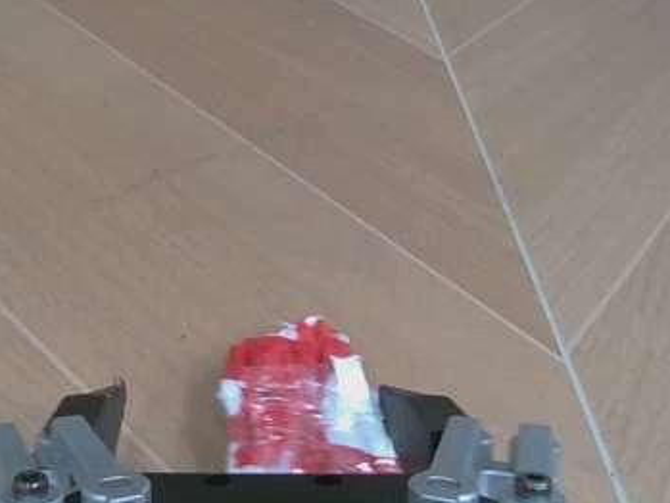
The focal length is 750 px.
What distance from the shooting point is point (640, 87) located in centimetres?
44.8

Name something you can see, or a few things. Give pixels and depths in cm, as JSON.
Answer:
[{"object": "red-and-white crumpled wrapper", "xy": [298, 400], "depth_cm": 22.3}]

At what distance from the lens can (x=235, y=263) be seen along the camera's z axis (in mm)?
295

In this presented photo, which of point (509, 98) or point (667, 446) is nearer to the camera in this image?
point (667, 446)

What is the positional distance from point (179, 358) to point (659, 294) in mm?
204

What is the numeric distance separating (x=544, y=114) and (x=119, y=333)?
0.846 feet

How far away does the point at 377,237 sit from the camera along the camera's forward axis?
0.322m

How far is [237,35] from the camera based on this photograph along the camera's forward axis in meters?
0.402

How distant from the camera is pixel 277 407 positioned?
22.1cm

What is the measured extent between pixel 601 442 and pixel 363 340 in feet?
0.290

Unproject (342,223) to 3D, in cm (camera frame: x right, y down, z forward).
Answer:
(0.2, -1.2, 32.3)

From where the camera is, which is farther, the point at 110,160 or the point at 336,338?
the point at 110,160

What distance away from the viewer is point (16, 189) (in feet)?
0.964

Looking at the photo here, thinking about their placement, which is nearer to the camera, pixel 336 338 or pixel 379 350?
pixel 336 338

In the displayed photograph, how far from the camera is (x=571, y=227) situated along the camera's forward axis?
353mm

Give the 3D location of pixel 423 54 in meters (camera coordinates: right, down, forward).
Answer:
(0.047, -0.109, 0.425)

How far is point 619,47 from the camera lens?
475 millimetres

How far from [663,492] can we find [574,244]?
0.112 meters
